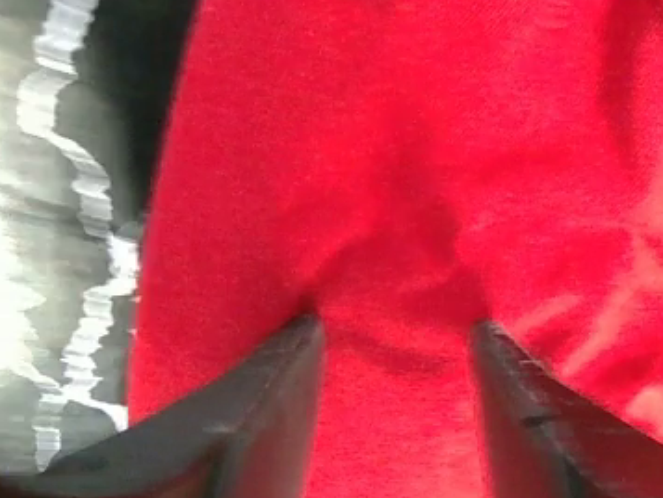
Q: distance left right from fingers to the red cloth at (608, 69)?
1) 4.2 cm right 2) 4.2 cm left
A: 1
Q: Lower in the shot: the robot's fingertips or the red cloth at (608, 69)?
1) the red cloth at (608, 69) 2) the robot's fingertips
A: 2
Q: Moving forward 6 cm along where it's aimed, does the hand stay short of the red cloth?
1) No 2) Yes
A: 1
